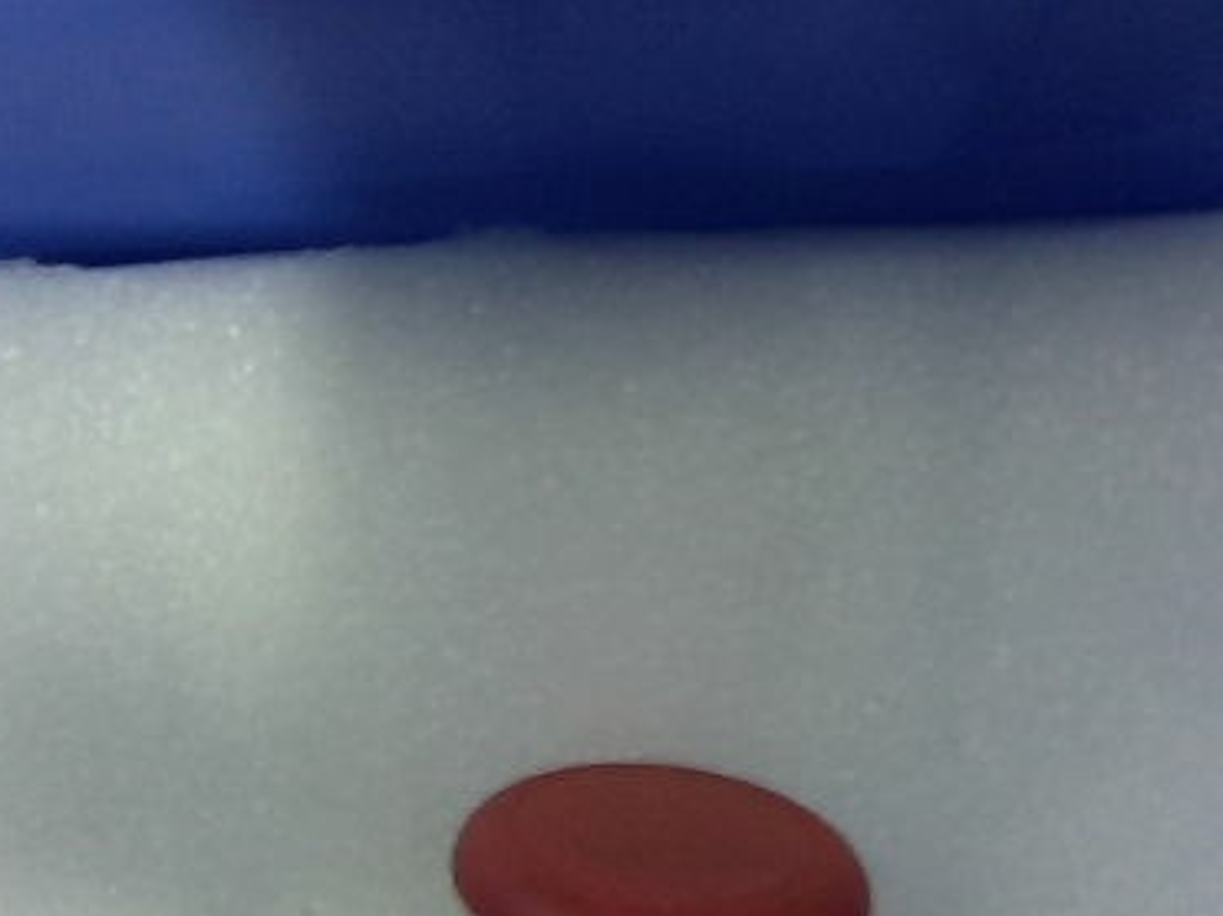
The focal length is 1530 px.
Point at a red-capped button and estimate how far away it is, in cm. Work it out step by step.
Pixel: (657, 884)
Edge pixels: (459, 887), (868, 887)
Size in pixels = 868 - 459 = 409 px
True size ≈ 3.7 cm
Distance from the camera = focal length * true size / size in pixels = 1530 * 3.7 / 409 = 13.8 cm
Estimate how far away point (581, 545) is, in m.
0.158
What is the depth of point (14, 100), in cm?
13.0
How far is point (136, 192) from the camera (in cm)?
14.6
